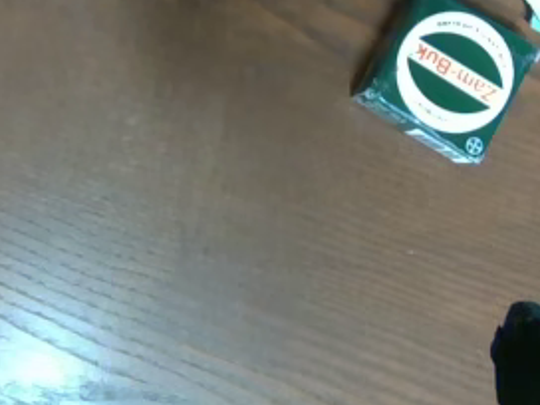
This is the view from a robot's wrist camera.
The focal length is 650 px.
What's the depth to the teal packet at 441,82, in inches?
approximately 12 inches
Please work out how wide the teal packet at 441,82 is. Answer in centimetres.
approximately 6 centimetres
